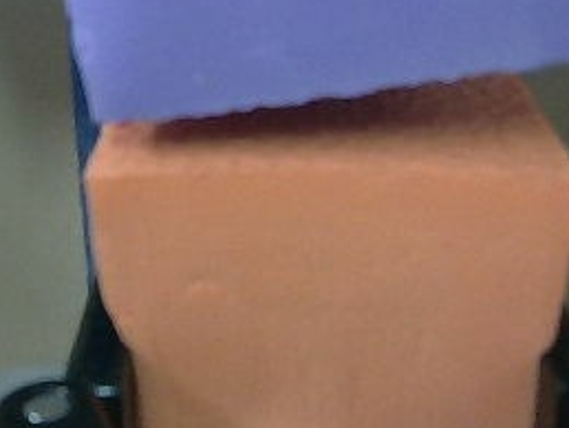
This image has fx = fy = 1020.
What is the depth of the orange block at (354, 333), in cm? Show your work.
True size ≈ 5.1 cm
Edges: (122, 333), (554, 333)
Size in pixels = 554 − 122 = 432 px
Distance = focal length × true size ÷ size in pixels = 1020 × 5.1 ÷ 432 = 12.0 cm
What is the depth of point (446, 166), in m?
0.113
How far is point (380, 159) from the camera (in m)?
0.114
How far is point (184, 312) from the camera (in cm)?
12.1
